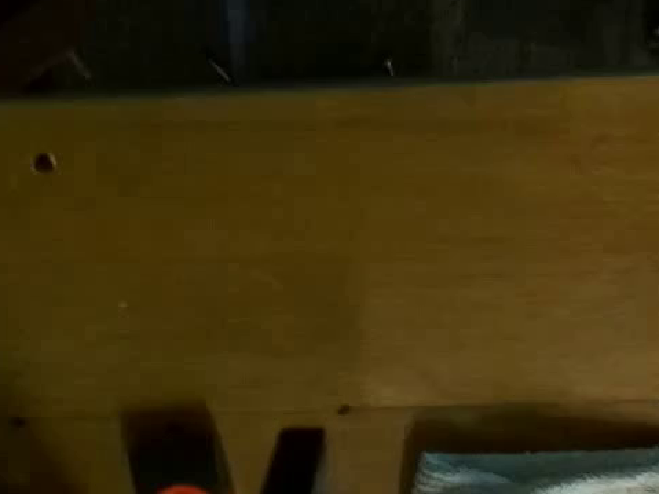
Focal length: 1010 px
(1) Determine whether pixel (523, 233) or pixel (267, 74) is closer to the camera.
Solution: pixel (523, 233)
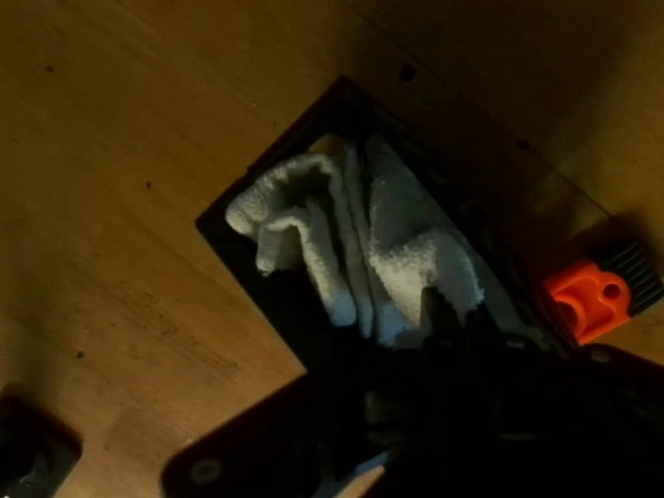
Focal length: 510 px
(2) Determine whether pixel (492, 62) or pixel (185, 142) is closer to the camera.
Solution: pixel (492, 62)
